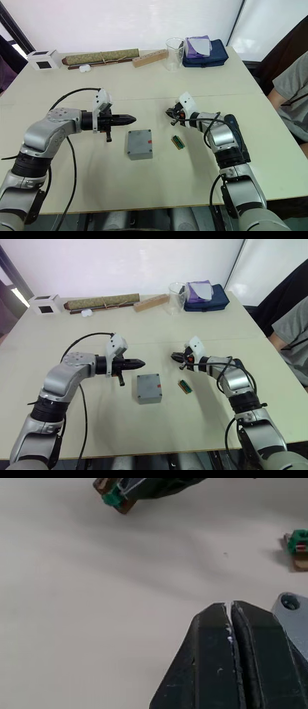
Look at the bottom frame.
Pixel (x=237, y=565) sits 23.5 centimetres from the camera.
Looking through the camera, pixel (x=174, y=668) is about 7.3 centimetres away.
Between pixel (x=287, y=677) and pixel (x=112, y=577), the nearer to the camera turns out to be pixel (x=287, y=677).
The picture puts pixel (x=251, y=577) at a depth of 23.1 centimetres.
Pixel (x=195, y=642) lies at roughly 7.5 centimetres from the camera.
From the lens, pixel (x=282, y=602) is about 14.9 centimetres away.
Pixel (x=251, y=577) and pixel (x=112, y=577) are 8.0 centimetres apart.
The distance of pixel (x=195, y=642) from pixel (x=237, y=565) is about 16.7 centimetres.
